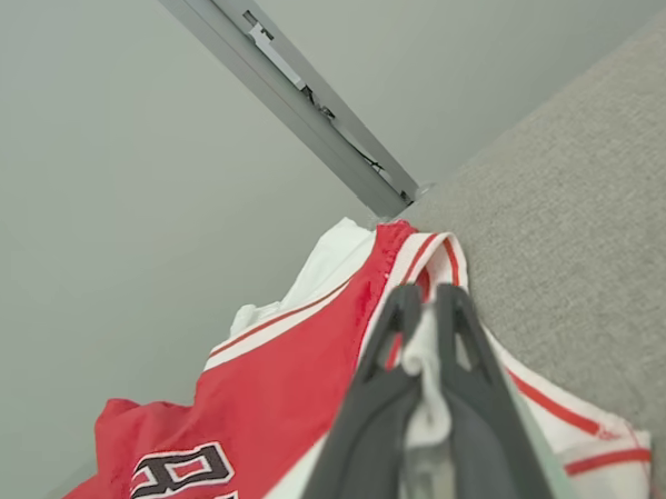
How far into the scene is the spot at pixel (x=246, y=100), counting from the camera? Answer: 61.4cm or so.
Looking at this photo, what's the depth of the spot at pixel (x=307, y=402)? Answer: Around 24.8cm.
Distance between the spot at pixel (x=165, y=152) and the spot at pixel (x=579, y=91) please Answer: About 47.7cm apart.
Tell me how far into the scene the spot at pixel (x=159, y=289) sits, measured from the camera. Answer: Roughly 73.7cm.
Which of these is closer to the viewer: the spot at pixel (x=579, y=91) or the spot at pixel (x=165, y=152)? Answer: That's the spot at pixel (x=579, y=91).
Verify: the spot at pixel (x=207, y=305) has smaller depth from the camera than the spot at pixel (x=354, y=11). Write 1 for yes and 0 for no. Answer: 0
